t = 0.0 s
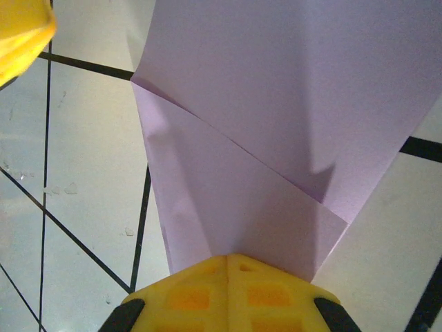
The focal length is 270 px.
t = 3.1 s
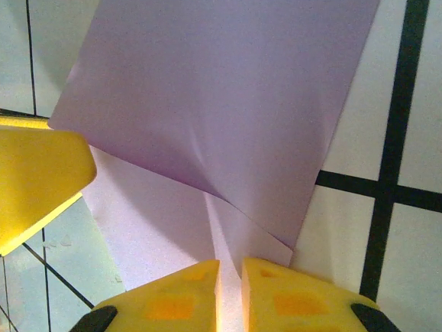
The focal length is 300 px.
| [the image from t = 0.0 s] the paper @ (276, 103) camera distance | 8 centimeters. |
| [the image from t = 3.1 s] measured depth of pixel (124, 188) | 13 centimeters. |
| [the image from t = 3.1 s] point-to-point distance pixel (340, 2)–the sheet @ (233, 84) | 3 centimeters. |
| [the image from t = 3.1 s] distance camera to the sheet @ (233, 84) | 9 centimeters. |
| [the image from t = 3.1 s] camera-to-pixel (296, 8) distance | 7 centimeters. |
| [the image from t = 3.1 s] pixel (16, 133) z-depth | 7 centimeters. |
